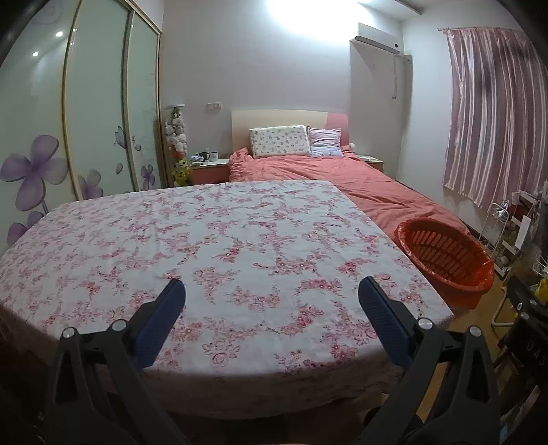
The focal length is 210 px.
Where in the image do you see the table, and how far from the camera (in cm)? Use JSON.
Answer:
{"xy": [219, 246], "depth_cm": 35.5}

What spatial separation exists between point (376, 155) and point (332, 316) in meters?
3.121

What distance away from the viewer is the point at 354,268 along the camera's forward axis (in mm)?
306

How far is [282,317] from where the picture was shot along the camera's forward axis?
0.231m

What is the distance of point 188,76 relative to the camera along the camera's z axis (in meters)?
1.860

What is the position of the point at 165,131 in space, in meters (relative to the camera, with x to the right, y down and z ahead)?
(-1.258, -1.064, 2.053)

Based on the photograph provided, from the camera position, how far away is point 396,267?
29.9 cm

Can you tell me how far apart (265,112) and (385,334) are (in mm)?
2505

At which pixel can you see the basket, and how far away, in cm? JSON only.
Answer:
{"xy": [445, 257], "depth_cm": 44.2}

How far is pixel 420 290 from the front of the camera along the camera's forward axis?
248 mm

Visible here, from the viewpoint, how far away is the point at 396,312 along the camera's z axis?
7.5 cm

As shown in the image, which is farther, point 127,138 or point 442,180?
point 442,180

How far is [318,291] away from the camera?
26.7 centimetres

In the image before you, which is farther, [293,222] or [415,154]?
[415,154]

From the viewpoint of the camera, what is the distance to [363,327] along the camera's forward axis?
210mm

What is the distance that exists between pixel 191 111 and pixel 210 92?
0.306 m

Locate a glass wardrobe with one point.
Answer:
[69,119]

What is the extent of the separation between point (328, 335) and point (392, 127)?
3.340m

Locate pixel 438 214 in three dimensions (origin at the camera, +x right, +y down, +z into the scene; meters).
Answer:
(1.043, -0.053, 1.027)

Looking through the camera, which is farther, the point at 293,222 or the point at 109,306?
the point at 293,222
